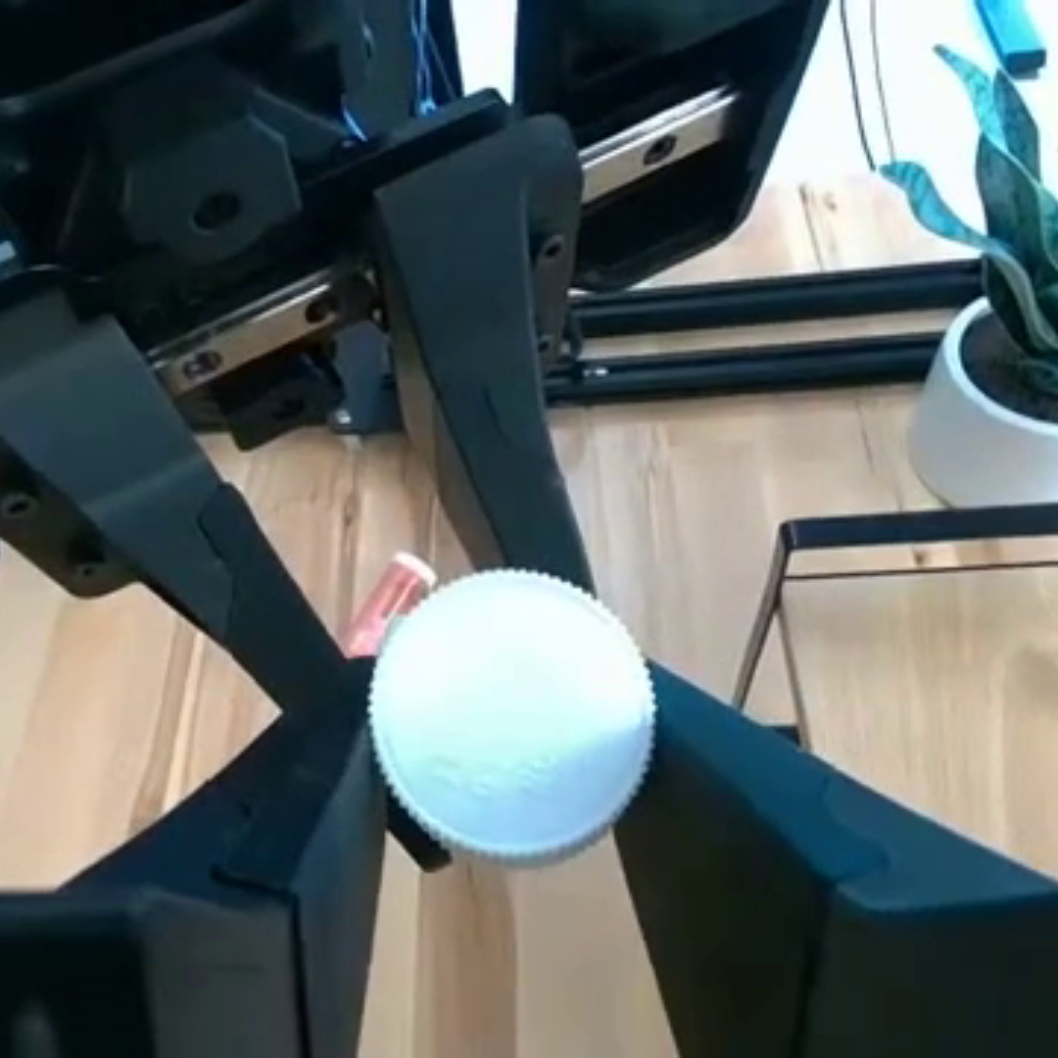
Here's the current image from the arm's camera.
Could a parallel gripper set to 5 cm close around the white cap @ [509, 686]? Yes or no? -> yes
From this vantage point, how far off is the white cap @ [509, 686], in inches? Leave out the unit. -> 4
